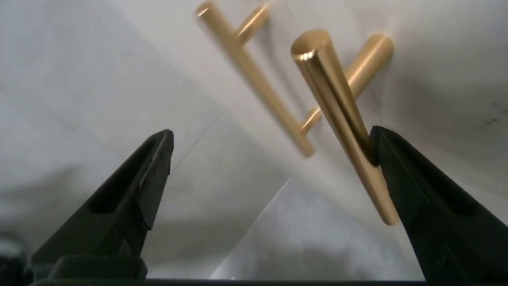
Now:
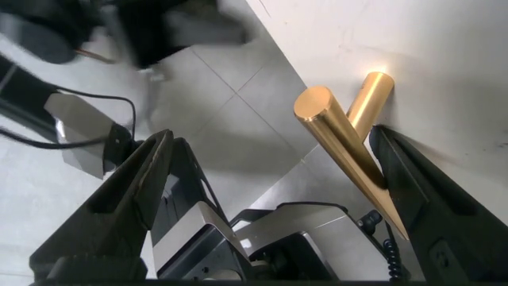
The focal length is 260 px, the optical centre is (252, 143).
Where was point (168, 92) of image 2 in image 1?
[84, 191]
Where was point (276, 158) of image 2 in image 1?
[220, 235]
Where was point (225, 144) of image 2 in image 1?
[160, 232]
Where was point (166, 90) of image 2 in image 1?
[80, 190]
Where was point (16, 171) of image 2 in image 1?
out of view
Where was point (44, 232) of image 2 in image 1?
out of view
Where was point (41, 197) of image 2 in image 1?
out of view
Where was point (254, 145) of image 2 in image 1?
[194, 227]
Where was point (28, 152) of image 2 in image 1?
out of view
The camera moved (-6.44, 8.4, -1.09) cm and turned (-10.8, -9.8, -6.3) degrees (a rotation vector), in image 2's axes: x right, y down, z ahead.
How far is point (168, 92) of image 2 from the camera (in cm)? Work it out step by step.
Match in image 1: (84, 191)
Lens distortion: small
Corrected for the turn = (84, 191) rotated by (10.8, 9.8, 6.3) degrees = (141, 125)
Parallax in y = 125 - 92 = 33 px
Pixels from centre = 125 - 143 = -18 px
Depth = (focal length * move down - pixels from centre * move ahead) / parallax = (260 * 8.4 - (-18) * (-1.09)) / 33 = (2184 - 19.62) / 33 = 2164.38 / 33 = 65.6 cm
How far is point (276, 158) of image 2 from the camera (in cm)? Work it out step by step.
Match in image 1: (220, 235)
Lens distortion: small
Corrected for the turn = (220, 235) rotated by (10.8, 9.8, 6.3) degrees = (258, 181)
Parallax in y = 181 - 158 = 23 px
Pixels from centre = 181 - 143 = 38 px
Depth = (focal length * move down - pixels from centre * move ahead) / parallax = (260 * 8.4 - 38 * (-1.09)) / 23 = (2184 - (-41.42)) / 23 = 2225.42 / 23 = 96.8 cm
